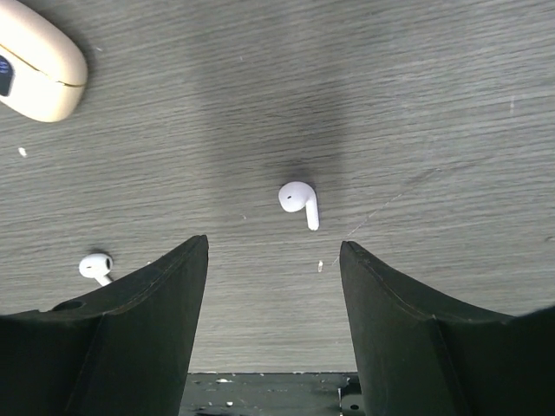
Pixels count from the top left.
Prompt: the depth at the earbud at <297, 195>? Answer in a sentence.
Response: It's 17.5 cm away.

Prompt: Must the end effector translate rightward to align with the white charging case at <43, 67>?
Response: no

Prompt: What distance along the pointing axis separates the jaws from the white charging case at <43, 67>? Answer in a sentence.
Response: The white charging case at <43, 67> is 5.9 cm ahead.

Prompt: Would a move to the left bring the gripper in line with the earbud at <297, 195>?
Response: no

